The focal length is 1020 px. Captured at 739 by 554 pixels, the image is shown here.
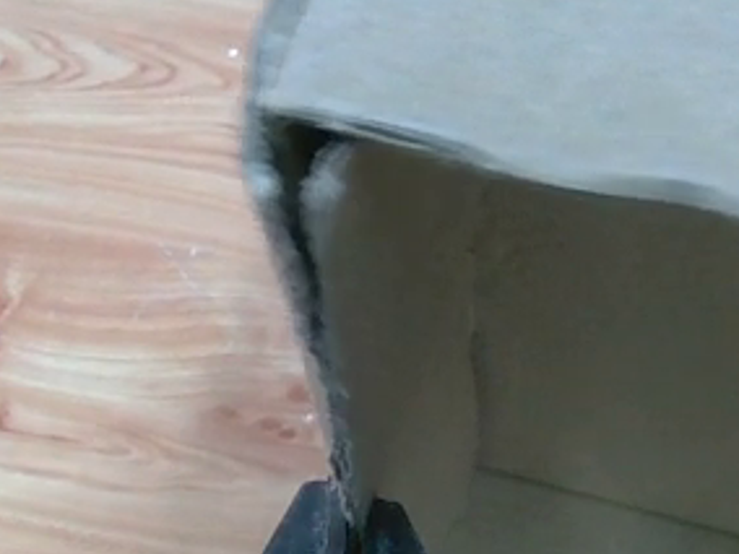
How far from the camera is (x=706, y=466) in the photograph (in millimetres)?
215

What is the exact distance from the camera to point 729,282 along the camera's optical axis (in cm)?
17.5

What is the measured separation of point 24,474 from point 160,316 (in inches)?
2.17

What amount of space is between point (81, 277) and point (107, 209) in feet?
0.08

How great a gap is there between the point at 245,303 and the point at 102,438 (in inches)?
2.07

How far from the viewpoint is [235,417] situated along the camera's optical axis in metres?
0.26

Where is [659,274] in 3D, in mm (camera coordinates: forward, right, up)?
(177, 50, 0)

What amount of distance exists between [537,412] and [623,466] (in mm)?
26

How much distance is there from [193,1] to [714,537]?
236mm

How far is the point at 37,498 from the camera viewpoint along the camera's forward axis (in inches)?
9.67

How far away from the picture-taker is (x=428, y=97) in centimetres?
8.4

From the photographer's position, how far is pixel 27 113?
32.2 centimetres

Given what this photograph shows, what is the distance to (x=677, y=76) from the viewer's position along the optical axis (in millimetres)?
86

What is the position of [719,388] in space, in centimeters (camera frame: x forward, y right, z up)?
(19.7, 6.8, -2.2)

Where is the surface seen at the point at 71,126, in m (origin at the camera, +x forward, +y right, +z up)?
(0.318, -0.091, 0.046)

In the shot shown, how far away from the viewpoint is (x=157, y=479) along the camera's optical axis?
24.7 cm

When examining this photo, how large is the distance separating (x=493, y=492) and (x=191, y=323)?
0.09 metres

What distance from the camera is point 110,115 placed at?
0.32m
